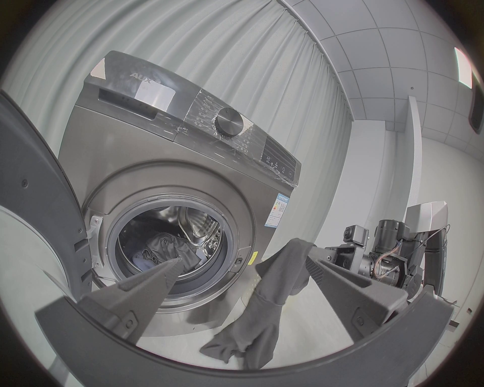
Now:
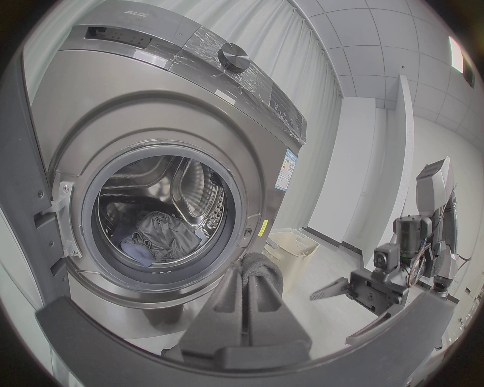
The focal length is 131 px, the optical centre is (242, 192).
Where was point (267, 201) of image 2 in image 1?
[257, 236]
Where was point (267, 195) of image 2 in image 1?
[257, 232]
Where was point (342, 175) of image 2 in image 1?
[349, 199]
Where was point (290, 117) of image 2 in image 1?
[282, 166]
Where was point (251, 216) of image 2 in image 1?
[242, 248]
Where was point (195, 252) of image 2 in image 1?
[195, 271]
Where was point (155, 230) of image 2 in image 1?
[162, 249]
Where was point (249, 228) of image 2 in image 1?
[240, 257]
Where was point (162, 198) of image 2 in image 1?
[170, 219]
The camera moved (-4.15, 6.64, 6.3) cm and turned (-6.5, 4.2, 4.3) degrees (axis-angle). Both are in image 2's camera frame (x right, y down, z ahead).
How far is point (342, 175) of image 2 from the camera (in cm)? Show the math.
Same point in image 1: (349, 199)
Lens distortion: too large to triangulate
Depth by eye ≈ 199.9 cm
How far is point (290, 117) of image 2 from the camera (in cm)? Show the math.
Same point in image 1: (282, 166)
Lens distortion: too large to triangulate
Depth by eye ≈ 29.7 cm
